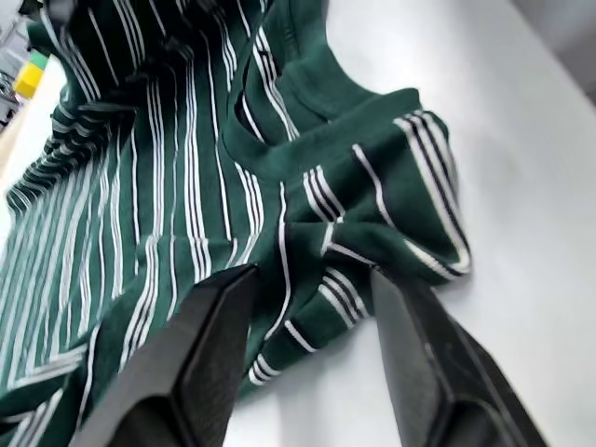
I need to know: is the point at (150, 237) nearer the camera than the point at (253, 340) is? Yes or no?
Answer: No.
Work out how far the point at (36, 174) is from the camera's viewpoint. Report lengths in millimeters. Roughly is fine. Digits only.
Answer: 323
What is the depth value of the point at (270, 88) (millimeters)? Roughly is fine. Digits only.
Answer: 157
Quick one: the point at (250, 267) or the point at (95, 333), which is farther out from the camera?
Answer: point at (95, 333)
